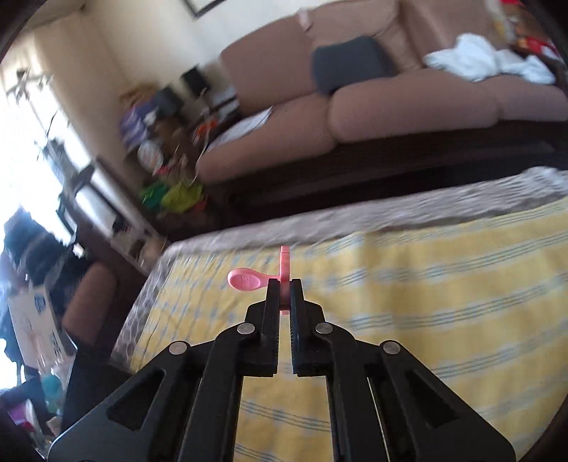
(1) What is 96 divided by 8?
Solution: 96 divided by 8 is 12.
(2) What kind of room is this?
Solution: It looks like a living room, with a cushioned sofa in the background.
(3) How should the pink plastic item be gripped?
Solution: Close the jaws gently on its thin upright part so that it doesn't bend or slip.
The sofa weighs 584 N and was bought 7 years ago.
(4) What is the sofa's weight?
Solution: The sofa weighs 584 N.
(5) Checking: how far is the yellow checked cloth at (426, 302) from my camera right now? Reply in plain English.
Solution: Looks like 6.0 inches.
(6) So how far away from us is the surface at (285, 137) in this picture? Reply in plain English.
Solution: The surface at (285, 137) sits about 28.6 inches away.
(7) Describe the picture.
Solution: A black gripper holds a small pink plastic item in front of a yellow checked cloth, with a brownish sofa and some clutter blurred in the background.
